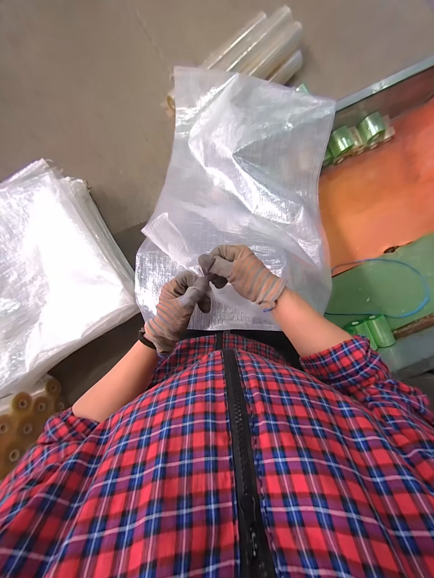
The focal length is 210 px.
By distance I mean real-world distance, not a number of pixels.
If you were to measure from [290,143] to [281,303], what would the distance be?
573 millimetres

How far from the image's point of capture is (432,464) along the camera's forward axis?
148 mm

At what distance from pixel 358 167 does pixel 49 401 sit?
1363 millimetres

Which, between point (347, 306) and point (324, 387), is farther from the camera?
point (347, 306)

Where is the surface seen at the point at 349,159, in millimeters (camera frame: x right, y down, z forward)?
(506, -494, 792)

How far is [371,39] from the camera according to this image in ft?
2.926

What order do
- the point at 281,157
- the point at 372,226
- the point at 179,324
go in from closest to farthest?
the point at 179,324 < the point at 281,157 < the point at 372,226

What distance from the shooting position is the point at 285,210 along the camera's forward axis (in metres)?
0.590

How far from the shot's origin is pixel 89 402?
11.29 inches

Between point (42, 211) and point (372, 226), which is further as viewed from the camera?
point (372, 226)

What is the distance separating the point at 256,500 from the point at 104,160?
103.3 centimetres

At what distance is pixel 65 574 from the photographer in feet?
0.369

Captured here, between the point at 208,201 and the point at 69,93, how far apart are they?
769 millimetres

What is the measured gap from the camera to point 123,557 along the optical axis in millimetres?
118

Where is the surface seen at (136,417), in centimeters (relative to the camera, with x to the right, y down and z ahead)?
(-7.4, 11.8, 19.0)

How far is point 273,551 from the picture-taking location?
12.4cm

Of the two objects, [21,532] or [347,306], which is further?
[347,306]

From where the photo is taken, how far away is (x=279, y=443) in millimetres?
155

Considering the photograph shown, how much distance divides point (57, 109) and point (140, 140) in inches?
12.62

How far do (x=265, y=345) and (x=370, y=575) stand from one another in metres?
0.305

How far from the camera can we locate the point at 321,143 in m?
0.620

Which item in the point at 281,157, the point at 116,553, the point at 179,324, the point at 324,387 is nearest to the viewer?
the point at 116,553

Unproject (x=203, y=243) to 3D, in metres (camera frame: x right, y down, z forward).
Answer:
(-0.029, -0.102, 0.464)
